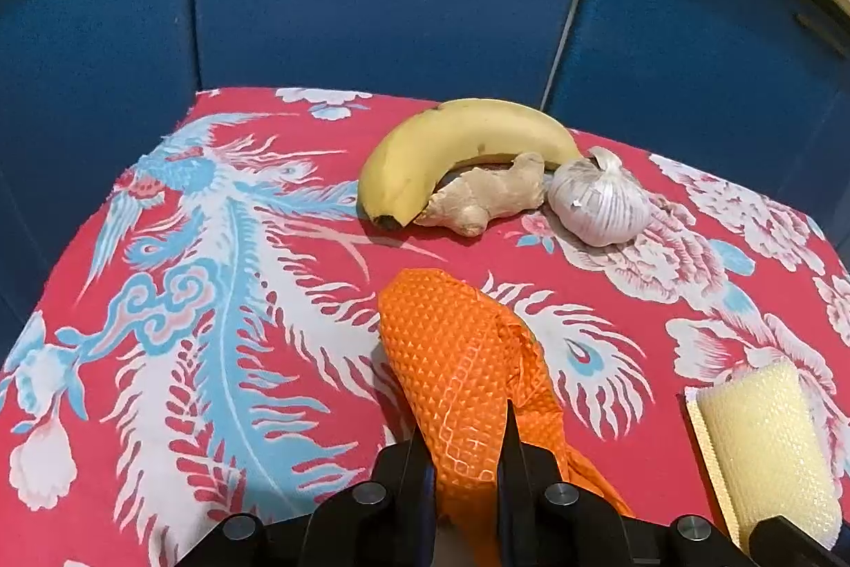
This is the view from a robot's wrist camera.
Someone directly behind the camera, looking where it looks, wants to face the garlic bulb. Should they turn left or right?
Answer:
right
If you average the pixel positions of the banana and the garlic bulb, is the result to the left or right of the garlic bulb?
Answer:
left
